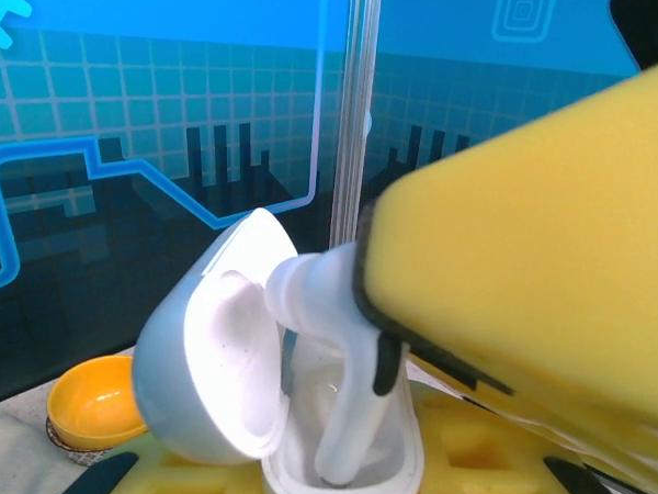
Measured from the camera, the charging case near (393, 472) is 55 millimetres away.
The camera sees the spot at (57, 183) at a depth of 479 millimetres.
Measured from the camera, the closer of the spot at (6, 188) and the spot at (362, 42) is the spot at (6, 188).
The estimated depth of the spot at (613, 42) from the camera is 506 millimetres.
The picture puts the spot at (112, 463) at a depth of 63 millimetres.
